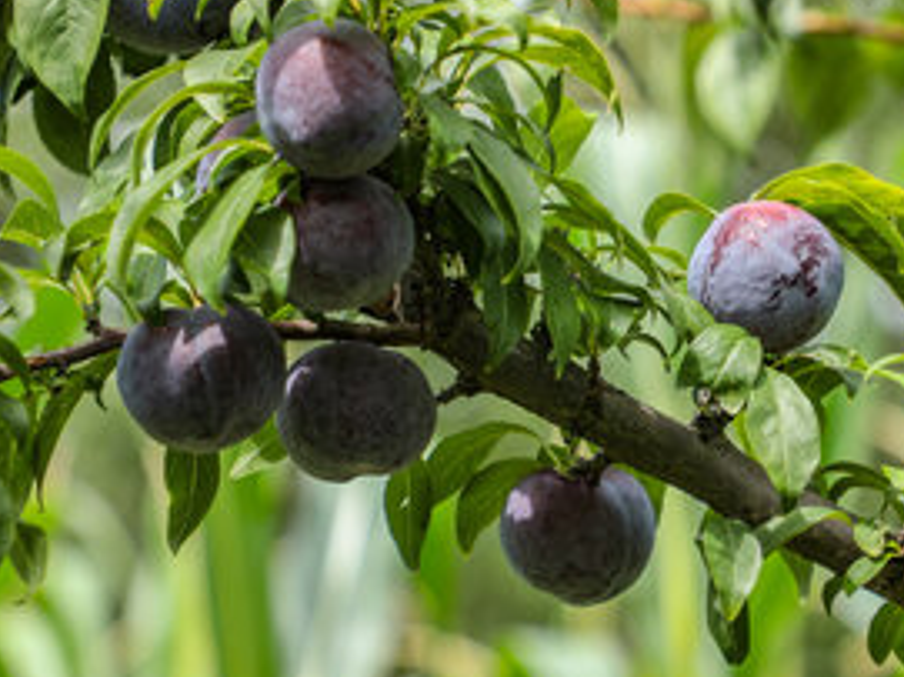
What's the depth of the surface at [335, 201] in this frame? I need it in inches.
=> 31.8in.
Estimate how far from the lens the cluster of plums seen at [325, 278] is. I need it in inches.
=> 31.6in.
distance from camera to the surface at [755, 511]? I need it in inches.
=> 34.8in.
